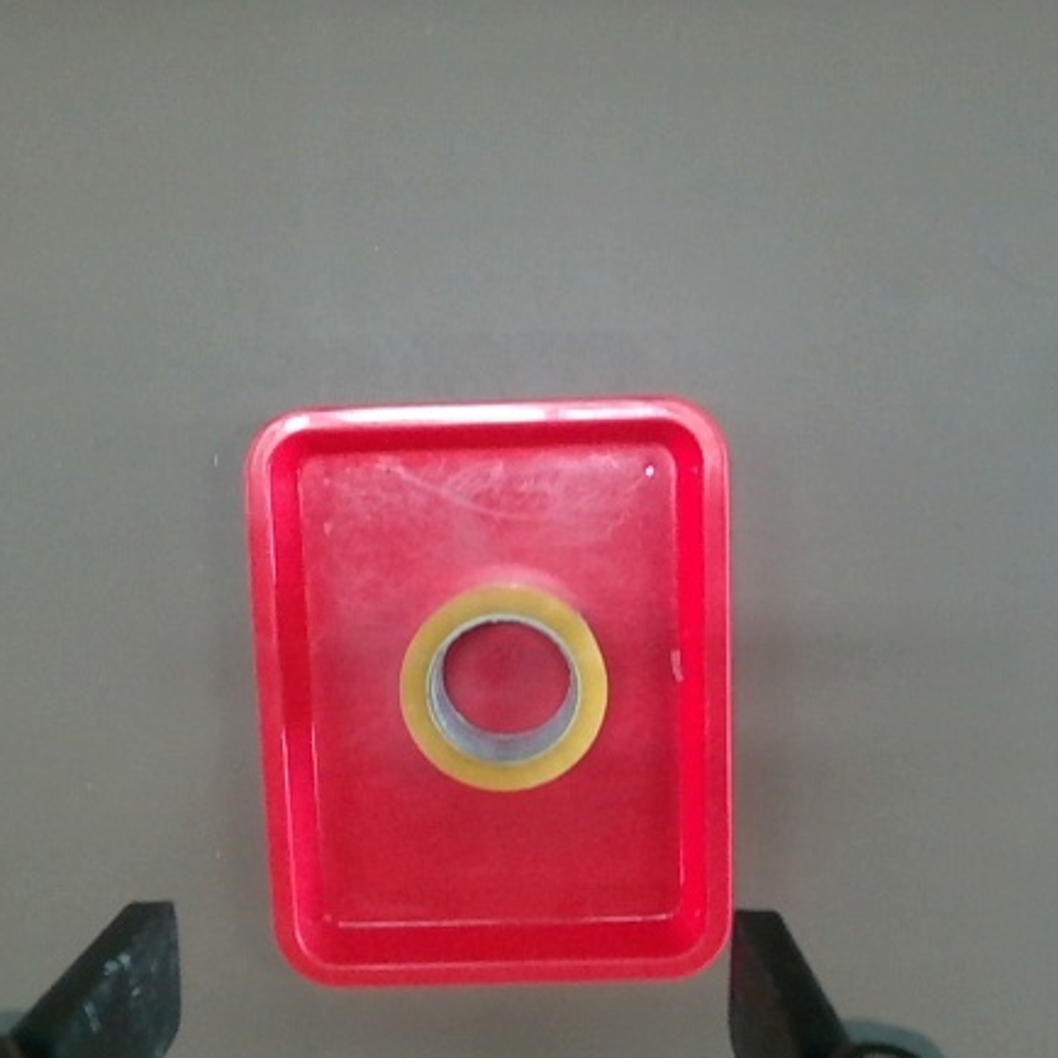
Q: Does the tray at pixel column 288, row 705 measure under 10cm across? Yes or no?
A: no
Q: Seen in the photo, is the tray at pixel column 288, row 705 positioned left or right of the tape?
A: left
